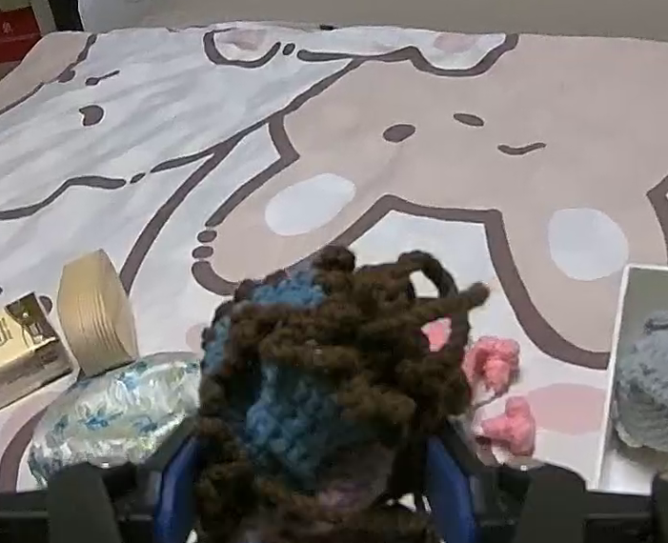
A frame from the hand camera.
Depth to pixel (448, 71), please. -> Roughly 54.7 cm
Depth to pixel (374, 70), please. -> Roughly 56.8 cm
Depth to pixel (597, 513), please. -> Roughly 8.5 cm
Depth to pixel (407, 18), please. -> Roughly 67.6 cm
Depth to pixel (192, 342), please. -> Roughly 35.9 cm
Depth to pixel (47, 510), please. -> Roughly 8.7 cm
